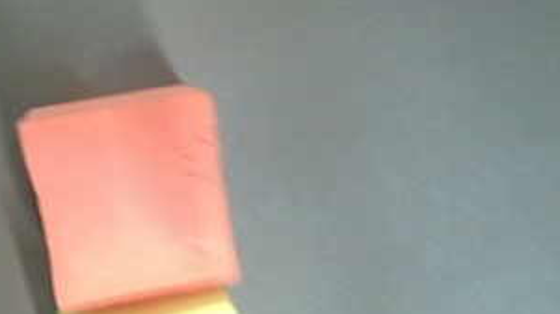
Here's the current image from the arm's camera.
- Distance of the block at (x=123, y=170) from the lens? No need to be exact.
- The camera is 23 centimeters from the block at (x=123, y=170).
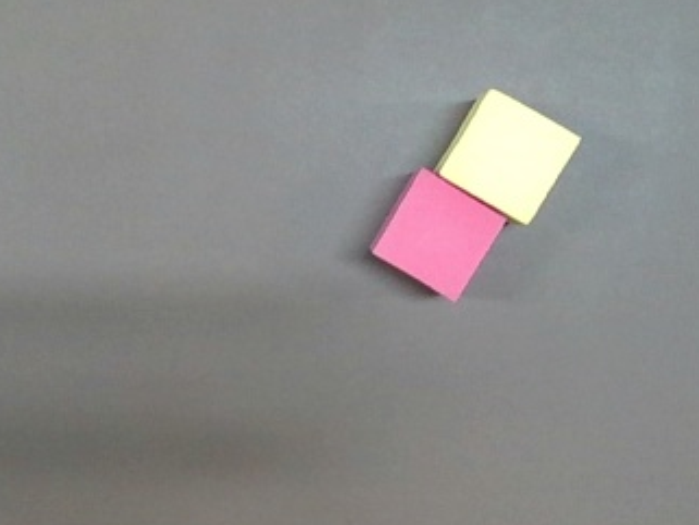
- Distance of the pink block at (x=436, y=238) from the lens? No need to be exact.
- The camera is 51 centimeters from the pink block at (x=436, y=238).
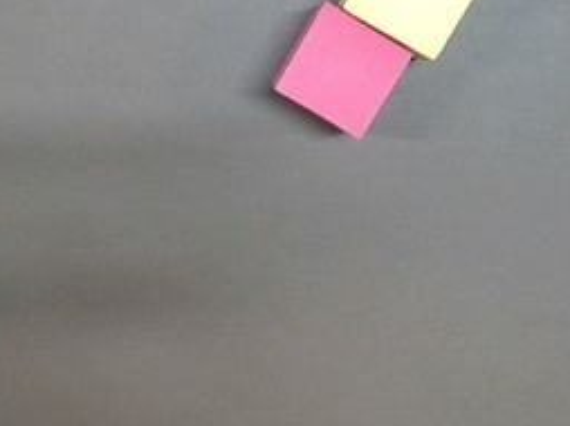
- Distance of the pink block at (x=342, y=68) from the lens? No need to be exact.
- The camera is 51 centimeters from the pink block at (x=342, y=68).
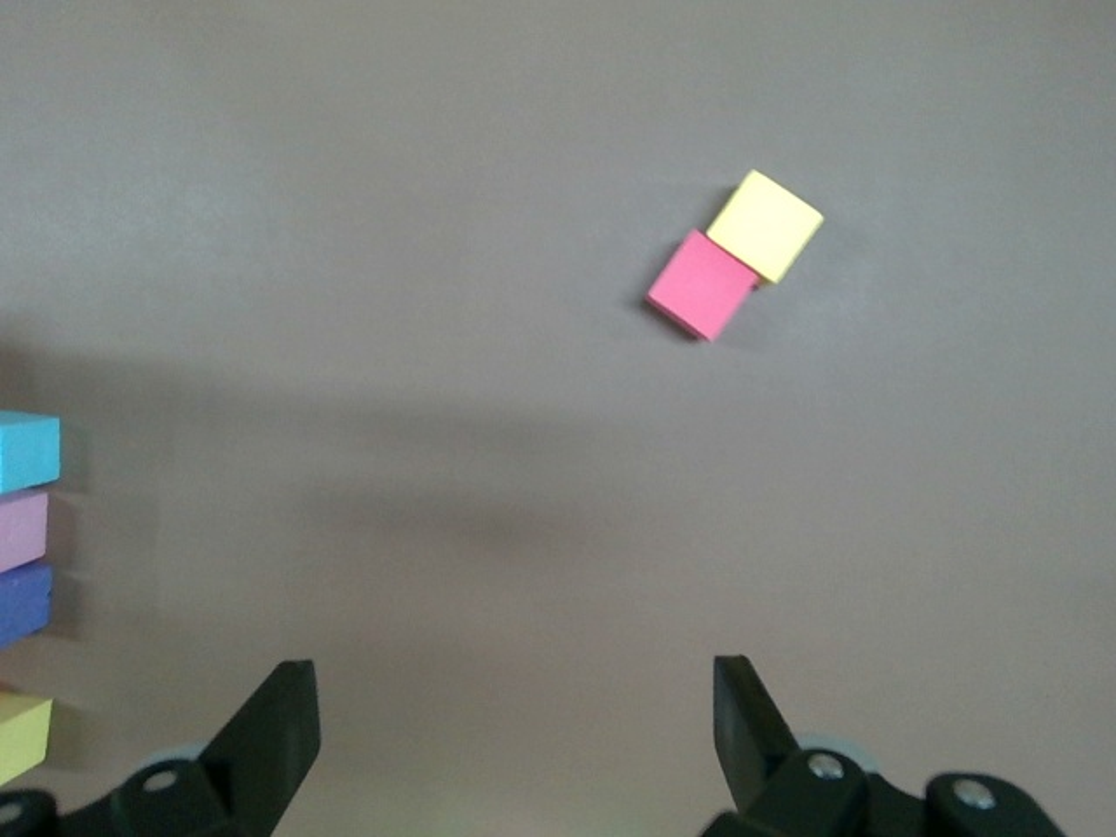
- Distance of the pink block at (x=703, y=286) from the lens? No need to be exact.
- The camera is 51 centimeters from the pink block at (x=703, y=286).
